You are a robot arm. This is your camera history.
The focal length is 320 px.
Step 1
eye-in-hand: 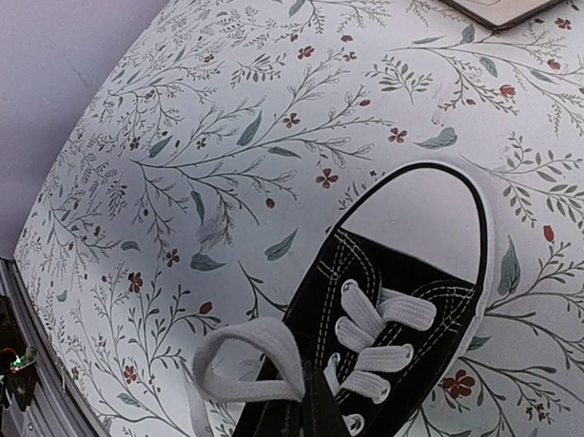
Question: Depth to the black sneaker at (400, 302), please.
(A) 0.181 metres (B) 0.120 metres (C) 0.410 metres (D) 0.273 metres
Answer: (B)

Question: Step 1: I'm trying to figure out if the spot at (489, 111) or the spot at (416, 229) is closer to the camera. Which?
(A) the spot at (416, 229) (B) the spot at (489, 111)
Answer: (A)

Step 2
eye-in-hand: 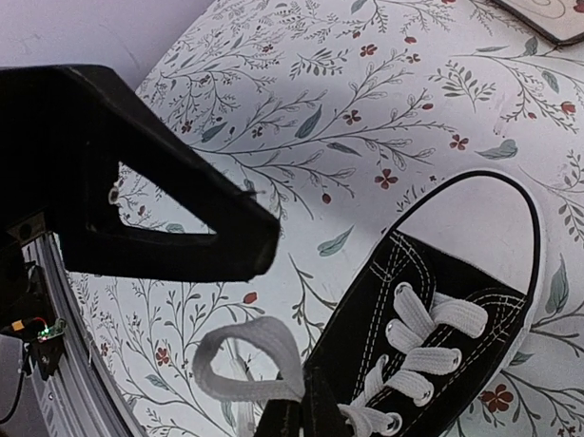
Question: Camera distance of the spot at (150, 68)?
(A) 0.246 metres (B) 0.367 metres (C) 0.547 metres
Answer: (C)

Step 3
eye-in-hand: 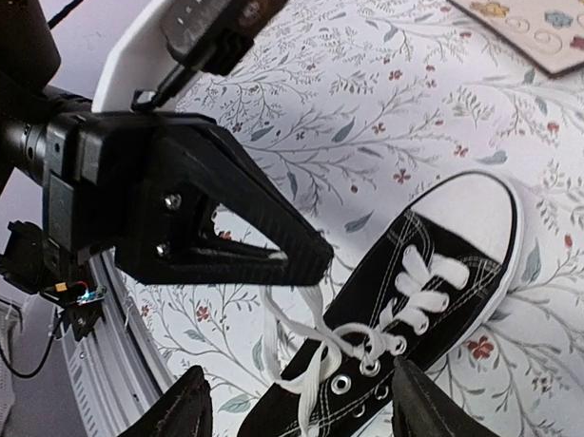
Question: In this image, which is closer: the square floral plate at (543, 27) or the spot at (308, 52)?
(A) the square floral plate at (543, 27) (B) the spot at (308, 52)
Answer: (A)

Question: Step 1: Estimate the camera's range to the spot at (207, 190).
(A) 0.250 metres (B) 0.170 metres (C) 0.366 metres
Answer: (A)

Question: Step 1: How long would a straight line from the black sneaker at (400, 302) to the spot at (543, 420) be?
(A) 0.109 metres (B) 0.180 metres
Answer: (A)

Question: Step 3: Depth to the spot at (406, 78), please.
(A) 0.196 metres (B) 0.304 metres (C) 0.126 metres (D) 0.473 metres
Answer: (B)

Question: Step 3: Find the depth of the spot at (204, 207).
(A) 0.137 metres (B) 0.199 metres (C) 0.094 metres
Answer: (A)

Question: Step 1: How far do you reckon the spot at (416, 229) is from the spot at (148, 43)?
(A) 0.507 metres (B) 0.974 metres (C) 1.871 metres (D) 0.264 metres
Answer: (A)

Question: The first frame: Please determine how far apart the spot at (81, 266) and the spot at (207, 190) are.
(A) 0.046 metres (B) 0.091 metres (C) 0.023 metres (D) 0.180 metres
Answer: (D)

